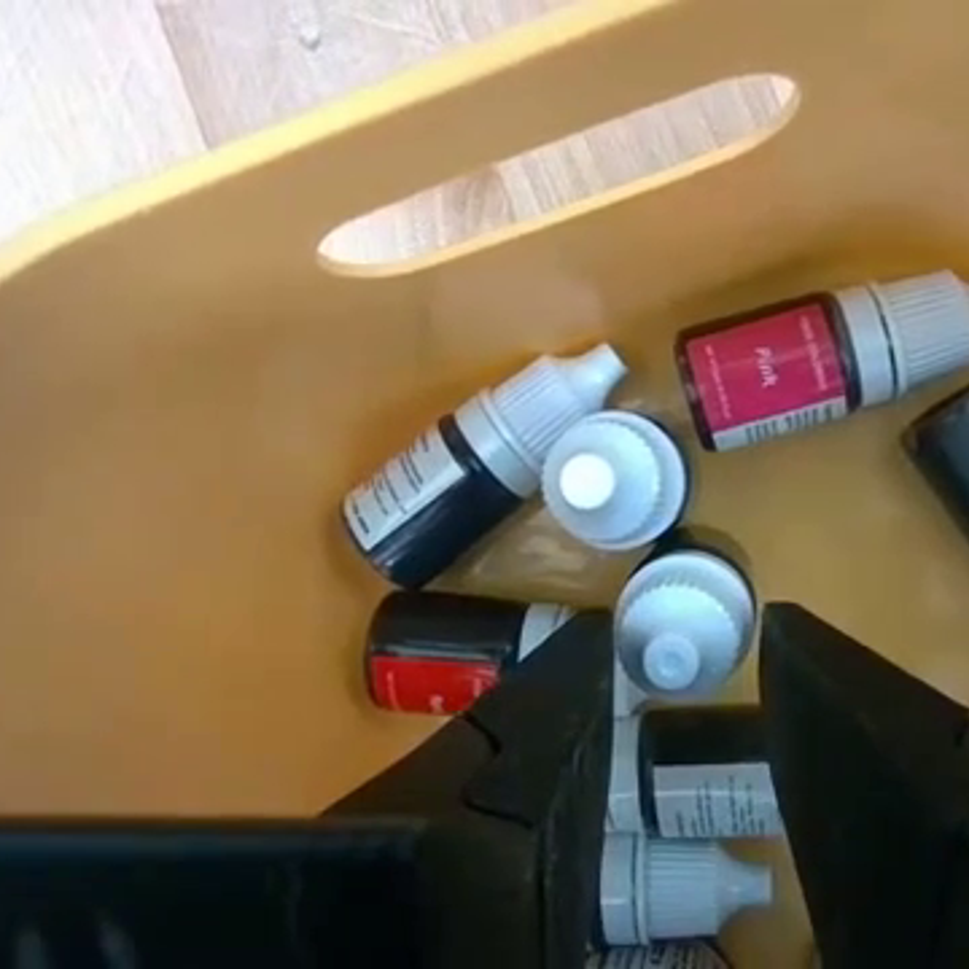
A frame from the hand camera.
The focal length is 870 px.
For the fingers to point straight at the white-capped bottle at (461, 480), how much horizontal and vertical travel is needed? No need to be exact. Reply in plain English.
3 cm left and 1 cm up to line up with the white-capped bottle at (461, 480).

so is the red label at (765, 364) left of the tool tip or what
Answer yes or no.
no

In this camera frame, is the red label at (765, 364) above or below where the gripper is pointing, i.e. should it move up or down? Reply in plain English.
Nudge it up.

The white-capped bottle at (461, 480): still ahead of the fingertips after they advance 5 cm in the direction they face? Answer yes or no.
no

